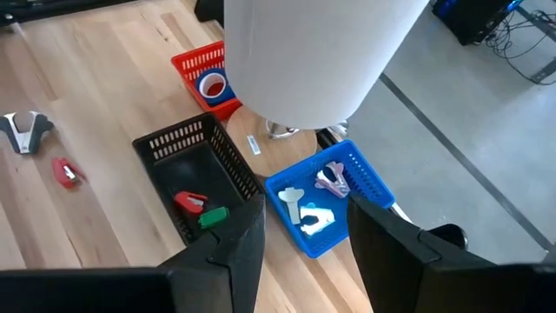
gripper to the red basket at (203, 59) move?? left right up down fwd back
A: right by 5.5 inches, down by 1.7 inches, forward by 15.2 inches
B: left by 5.5 inches, up by 1.7 inches, forward by 15.2 inches
C: right by 5.5 inches, up by 1.7 inches, forward by 15.2 inches
D: left by 5.5 inches, down by 1.7 inches, forward by 15.2 inches
B: left by 5.5 inches, up by 1.7 inches, forward by 15.2 inches
How far ahead, along the approach direction, is the blue basket at (298, 176) from the gripper fingers?
A: 11.0 inches
B: 5.1 inches
A: 11.0 inches
Sideways distance, fingertips to the black basket at (192, 159)?
A: right by 5.6 inches
B: left by 5.6 inches
B: left by 5.6 inches
Along the gripper's forward direction, how far do the fingertips have left to the black basket at (192, 159)?
A: 5.7 inches
B: 11.2 inches
B: 11.2 inches
